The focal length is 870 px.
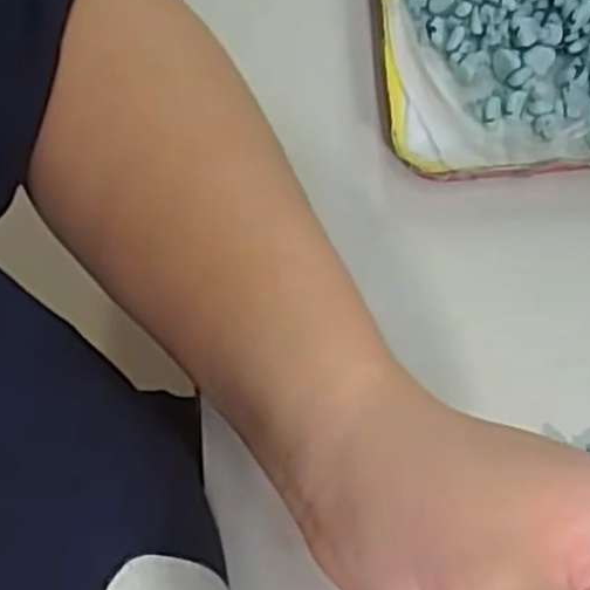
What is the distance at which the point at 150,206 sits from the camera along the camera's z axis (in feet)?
0.853

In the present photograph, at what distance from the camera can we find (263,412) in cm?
23.0

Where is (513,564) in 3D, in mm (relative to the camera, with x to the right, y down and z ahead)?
(48, 59, 182)

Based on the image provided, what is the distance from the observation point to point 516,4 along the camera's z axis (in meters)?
0.339

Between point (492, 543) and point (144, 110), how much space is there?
0.166 m

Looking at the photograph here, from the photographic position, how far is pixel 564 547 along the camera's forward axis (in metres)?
0.189

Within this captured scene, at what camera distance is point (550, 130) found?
0.332 m

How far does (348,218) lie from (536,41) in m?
0.100

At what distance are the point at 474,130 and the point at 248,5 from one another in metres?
0.291

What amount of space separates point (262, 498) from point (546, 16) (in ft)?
0.689

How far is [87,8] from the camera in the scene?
298 mm

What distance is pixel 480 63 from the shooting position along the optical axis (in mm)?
341

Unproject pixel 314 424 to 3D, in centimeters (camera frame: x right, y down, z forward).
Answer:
(0.5, 3.2, 21.6)

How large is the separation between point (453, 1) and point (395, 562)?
23.8cm

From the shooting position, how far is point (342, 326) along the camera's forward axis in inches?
9.18

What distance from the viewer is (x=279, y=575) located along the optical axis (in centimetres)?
29.2

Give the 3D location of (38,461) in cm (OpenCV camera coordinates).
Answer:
(-6.1, 4.1, 22.0)
